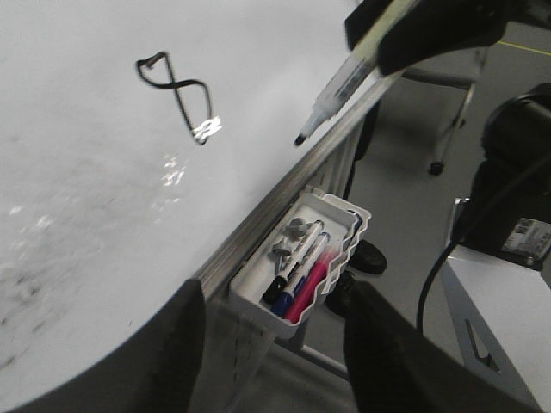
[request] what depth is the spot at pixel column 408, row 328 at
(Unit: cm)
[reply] 8.7cm.
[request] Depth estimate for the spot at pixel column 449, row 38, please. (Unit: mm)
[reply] The camera is 226mm from the spot at pixel column 449, row 38.
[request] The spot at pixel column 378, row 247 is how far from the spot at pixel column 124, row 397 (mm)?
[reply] It's about 1547mm.
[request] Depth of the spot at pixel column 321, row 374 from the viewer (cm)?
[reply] Approximately 112.0cm.
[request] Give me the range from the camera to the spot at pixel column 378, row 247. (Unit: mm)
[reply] Around 1548mm.
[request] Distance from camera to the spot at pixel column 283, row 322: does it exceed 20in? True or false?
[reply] False
